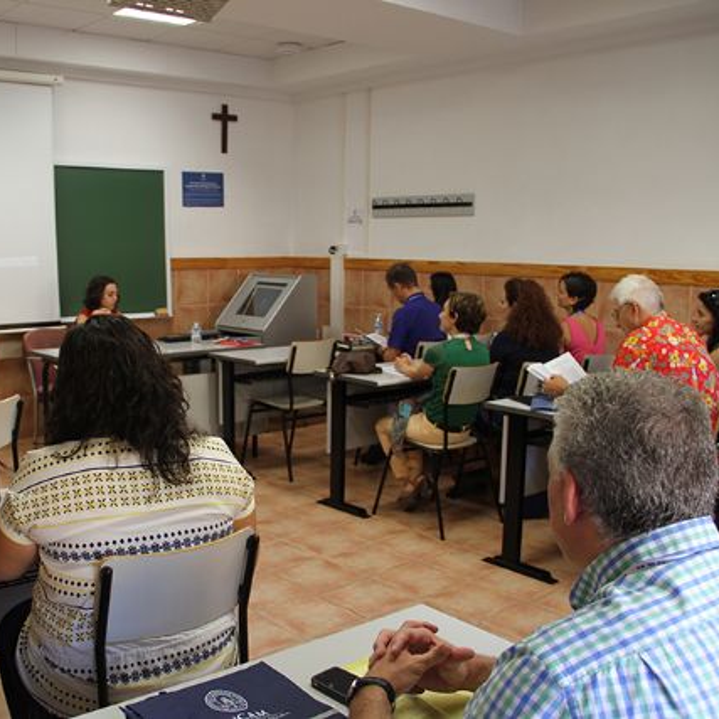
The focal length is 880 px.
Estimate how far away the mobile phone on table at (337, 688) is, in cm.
154.8
